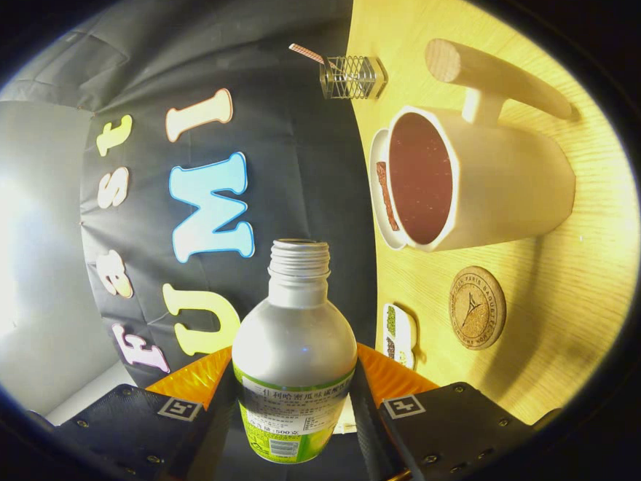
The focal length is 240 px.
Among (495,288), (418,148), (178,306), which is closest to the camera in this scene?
(418,148)

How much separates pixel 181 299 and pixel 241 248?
329 millimetres

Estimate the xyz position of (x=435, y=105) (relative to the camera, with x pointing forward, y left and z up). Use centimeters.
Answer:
(22.2, -14.7, 18.9)

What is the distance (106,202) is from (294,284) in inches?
44.27

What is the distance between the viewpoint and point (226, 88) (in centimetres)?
63.4

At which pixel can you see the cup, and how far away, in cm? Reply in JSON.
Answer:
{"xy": [476, 178], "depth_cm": 7.2}

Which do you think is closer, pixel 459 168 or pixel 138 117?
pixel 459 168

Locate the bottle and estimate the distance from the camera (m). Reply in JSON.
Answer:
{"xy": [294, 349], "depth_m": 0.090}

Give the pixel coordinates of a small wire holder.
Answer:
(352, 77)

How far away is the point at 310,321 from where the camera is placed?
0.323 feet

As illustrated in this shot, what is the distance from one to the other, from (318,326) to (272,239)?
1.933ft

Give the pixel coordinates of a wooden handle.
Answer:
[494,76]

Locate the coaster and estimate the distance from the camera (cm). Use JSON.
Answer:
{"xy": [477, 307], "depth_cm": 18.0}

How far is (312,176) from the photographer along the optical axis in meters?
0.647

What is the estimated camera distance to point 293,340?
9.2cm

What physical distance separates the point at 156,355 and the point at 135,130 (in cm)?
114.8

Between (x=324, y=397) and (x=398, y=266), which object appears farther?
(x=398, y=266)

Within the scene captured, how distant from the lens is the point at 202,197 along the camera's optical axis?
2.213 ft

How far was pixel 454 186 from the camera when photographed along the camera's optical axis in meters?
0.074

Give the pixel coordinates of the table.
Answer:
(549,327)

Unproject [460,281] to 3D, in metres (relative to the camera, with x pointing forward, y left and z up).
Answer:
(0.217, -0.149, -0.047)

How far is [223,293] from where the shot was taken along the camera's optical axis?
0.699 m

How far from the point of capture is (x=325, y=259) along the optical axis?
106mm
